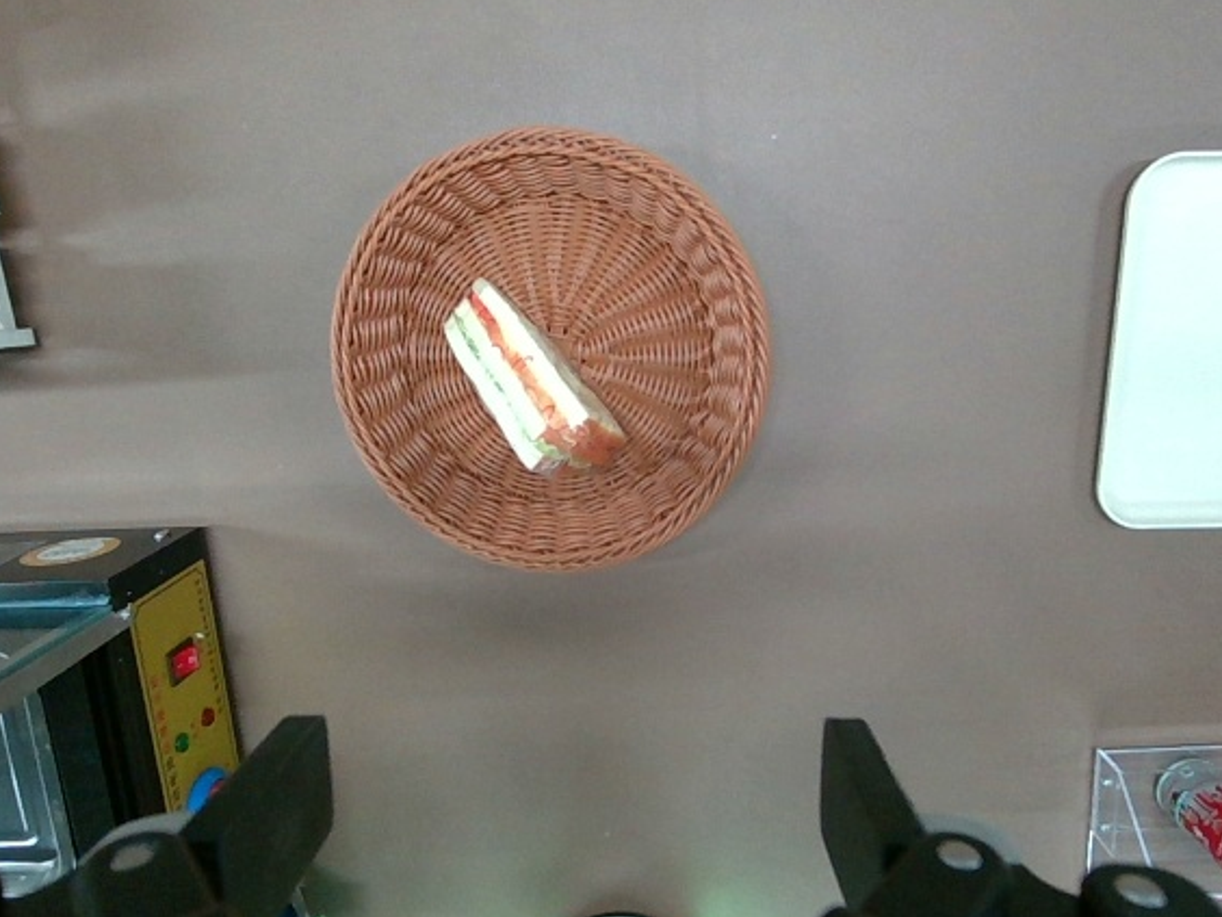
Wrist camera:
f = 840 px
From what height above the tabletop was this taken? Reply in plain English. The camera is at 613 mm.
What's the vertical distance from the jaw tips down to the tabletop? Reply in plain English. The drop is 466 mm.
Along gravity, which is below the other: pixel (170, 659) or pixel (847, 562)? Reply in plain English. Pixel (847, 562) is lower.
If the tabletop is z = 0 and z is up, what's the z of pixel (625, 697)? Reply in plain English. Its height is 0 mm.
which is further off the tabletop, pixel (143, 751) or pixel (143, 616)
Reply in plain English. It's pixel (143, 751).
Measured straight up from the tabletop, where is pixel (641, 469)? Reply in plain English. It's 15 mm up.
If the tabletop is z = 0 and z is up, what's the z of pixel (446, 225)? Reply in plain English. Its height is 16 mm.
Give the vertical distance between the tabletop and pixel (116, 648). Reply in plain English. It's 127 mm up.
